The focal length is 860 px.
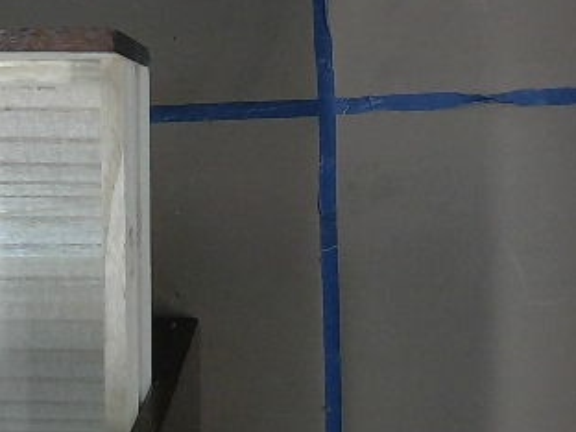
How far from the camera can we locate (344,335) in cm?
52.1

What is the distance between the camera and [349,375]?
52.5cm

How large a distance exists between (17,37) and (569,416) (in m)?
0.396

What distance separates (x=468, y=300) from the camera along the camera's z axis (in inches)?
20.38

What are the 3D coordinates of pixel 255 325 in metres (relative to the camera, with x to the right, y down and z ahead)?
(-0.020, 0.067, 0.520)

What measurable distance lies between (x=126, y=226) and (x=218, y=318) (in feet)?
0.627

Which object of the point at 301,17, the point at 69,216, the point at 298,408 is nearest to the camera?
the point at 69,216

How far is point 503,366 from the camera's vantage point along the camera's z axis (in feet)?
1.723

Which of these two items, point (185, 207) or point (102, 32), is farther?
point (185, 207)

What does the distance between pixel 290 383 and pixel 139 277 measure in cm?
19.4

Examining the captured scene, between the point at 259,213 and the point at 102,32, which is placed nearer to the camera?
the point at 102,32

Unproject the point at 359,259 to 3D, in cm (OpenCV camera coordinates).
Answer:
(4.2, 2.6, 51.3)

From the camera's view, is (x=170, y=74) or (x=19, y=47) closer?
(x=19, y=47)

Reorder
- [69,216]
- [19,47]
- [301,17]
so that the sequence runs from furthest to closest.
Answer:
[301,17]
[69,216]
[19,47]

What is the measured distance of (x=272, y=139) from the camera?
0.500 m

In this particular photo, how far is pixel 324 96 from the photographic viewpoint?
49.6 cm

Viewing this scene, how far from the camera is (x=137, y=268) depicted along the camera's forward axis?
1.161ft

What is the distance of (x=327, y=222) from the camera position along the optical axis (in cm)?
50.9

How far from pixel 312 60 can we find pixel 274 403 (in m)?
0.209

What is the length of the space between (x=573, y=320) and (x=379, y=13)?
0.709ft

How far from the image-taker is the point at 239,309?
518mm

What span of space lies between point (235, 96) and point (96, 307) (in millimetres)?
164

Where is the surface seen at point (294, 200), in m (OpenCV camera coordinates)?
(0.004, -0.009, 0.507)
